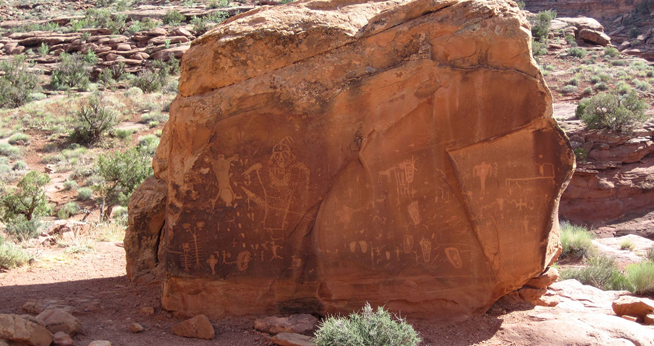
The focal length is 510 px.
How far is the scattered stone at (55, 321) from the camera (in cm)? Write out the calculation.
Endpoints: (44, 310), (76, 333)
True size ≈ 32.8 cm
Apparent size = √((76 − 44)² + (333 − 310)²) = 39 px
Depth = focal length × true size ÷ apparent size = 510 × 32.8 ÷ 39 = 428.9 cm
